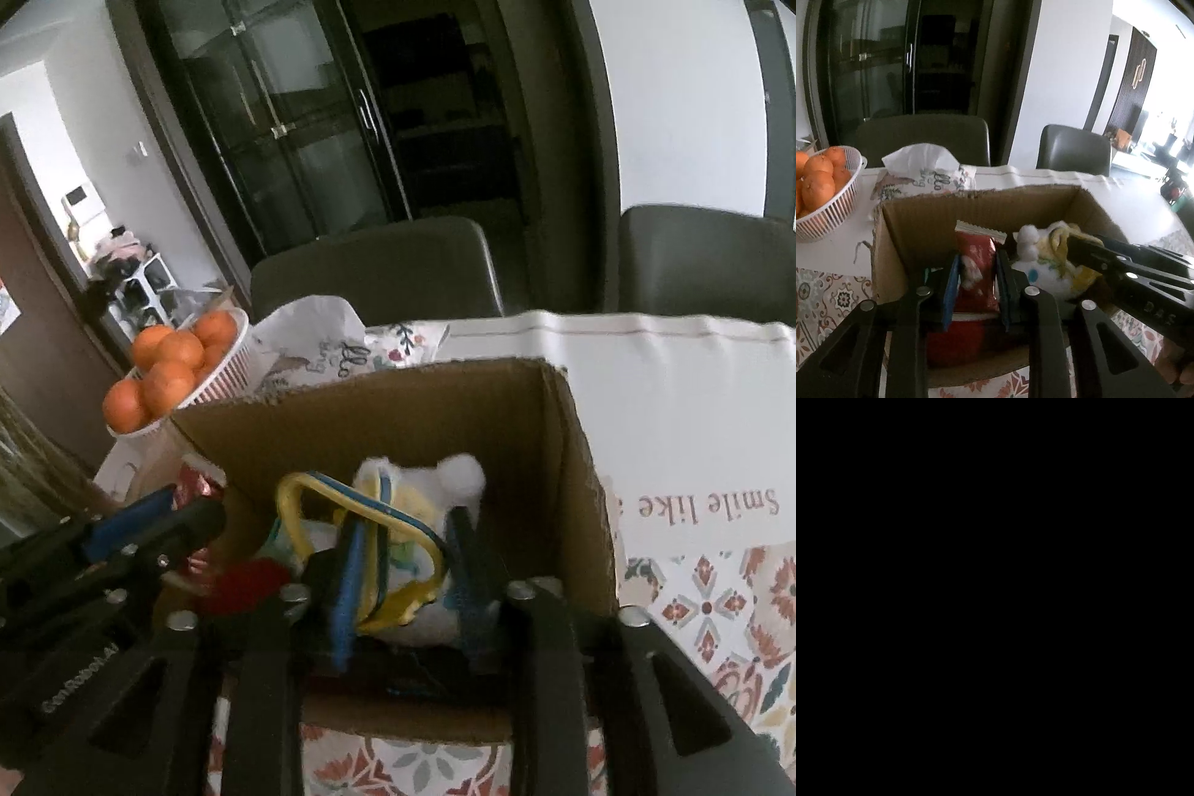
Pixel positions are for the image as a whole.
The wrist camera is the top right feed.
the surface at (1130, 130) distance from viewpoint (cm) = 235
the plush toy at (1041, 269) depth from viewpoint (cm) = 16
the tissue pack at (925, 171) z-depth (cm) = 32
